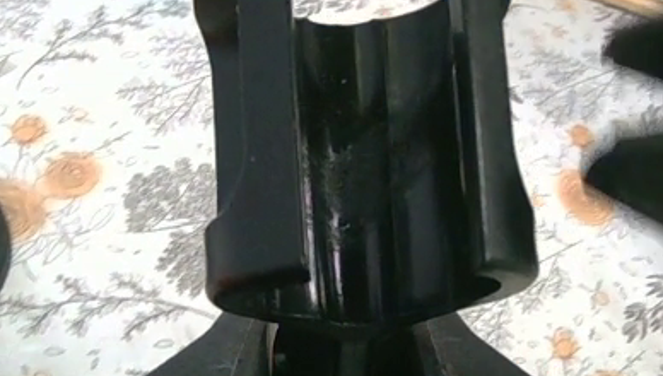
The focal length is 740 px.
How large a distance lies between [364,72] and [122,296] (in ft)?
1.057

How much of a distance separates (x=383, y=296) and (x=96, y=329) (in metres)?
0.316

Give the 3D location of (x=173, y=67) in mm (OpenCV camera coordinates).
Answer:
(-100, -76, 471)

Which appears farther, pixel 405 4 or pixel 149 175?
pixel 405 4

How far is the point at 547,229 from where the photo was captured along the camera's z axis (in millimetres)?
477

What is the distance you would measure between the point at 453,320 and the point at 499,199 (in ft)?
0.133

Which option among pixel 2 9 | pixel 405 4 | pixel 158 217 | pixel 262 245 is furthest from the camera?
pixel 405 4

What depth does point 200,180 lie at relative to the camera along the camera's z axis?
43.0 cm

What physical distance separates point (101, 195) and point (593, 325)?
0.990 feet

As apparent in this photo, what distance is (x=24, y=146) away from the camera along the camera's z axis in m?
0.413

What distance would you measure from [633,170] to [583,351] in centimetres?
31.1

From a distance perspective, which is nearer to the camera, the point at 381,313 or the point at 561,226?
the point at 381,313

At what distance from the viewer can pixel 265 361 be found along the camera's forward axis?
0.103 m

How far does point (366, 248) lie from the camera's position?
0.266 ft

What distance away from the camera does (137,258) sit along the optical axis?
0.394m

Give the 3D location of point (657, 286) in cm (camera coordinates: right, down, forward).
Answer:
(21.6, 6.5, 47.7)

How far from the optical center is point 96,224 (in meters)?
0.398

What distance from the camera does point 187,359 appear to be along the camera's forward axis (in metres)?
0.097

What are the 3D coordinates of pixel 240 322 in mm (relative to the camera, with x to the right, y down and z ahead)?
(-14, 20, 112)

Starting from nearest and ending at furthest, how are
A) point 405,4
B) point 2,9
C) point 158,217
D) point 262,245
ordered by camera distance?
point 262,245 → point 158,217 → point 2,9 → point 405,4

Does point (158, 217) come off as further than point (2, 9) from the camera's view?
No

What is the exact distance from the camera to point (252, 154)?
0.236 ft

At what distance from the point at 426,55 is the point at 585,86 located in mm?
520
